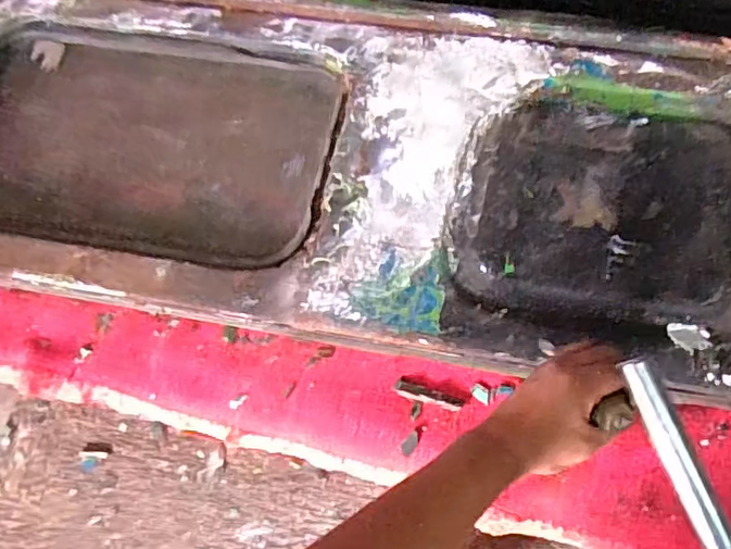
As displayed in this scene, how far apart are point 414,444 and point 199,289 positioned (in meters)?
0.26

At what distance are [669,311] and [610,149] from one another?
0.18 m

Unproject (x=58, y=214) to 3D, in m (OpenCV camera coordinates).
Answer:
(-0.309, -0.062, 0.744)

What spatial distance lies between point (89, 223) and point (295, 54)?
0.28 meters

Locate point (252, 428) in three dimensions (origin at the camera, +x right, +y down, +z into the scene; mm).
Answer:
(-111, 162, 703)

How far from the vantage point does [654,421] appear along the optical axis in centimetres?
42.3

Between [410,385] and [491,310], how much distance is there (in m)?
0.12

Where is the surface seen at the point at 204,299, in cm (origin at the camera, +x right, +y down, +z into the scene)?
(-15.0, 2.5, 67.1)

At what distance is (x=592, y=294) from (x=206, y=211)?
0.41 metres

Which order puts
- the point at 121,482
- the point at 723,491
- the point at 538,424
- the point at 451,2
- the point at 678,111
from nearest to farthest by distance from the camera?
the point at 538,424 → the point at 723,491 → the point at 678,111 → the point at 451,2 → the point at 121,482

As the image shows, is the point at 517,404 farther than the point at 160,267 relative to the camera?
No

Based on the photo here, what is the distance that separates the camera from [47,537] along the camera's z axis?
1.41 metres

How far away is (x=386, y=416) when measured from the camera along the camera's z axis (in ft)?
2.15

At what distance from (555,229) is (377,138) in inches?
8.41

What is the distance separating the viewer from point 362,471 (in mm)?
670

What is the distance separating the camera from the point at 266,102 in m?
0.75

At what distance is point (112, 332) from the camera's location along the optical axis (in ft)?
2.51

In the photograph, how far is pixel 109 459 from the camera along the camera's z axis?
143.6 cm

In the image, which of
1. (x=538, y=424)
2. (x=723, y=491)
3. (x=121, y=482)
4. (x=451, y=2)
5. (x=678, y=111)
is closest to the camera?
(x=538, y=424)

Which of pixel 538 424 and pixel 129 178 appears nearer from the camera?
pixel 538 424

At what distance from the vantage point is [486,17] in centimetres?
69.4

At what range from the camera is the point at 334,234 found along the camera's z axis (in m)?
0.67

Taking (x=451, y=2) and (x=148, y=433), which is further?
(x=148, y=433)
